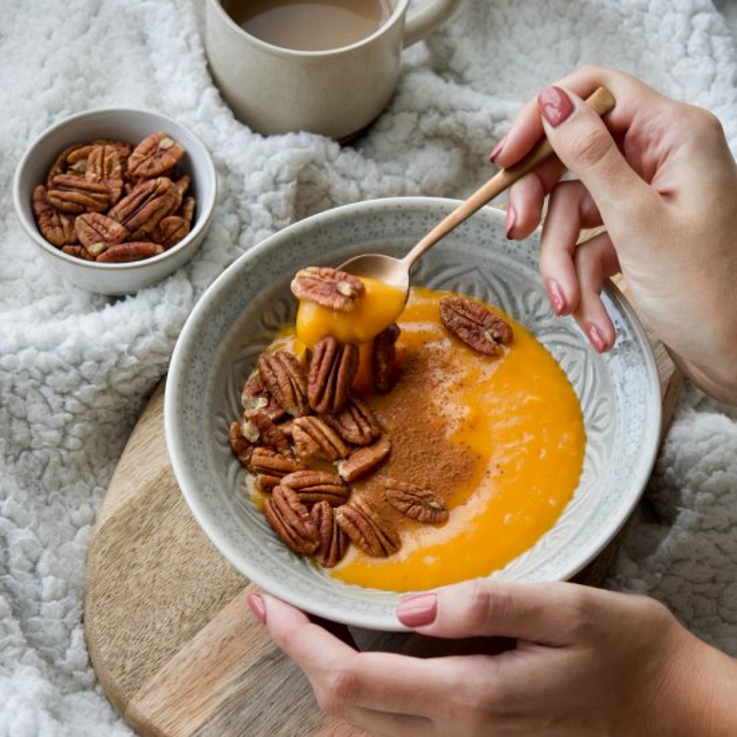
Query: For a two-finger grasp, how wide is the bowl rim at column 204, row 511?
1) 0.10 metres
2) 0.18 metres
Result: 2) 0.18 metres
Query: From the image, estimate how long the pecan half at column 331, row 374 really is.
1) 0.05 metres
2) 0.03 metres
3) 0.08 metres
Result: 2) 0.03 metres
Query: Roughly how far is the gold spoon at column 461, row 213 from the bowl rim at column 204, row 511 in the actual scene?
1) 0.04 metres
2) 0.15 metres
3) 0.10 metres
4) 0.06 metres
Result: 2) 0.15 metres
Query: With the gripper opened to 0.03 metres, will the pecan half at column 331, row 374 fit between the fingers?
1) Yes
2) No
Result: 1) Yes
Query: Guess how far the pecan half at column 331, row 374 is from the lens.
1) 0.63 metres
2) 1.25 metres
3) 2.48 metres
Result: 1) 0.63 metres
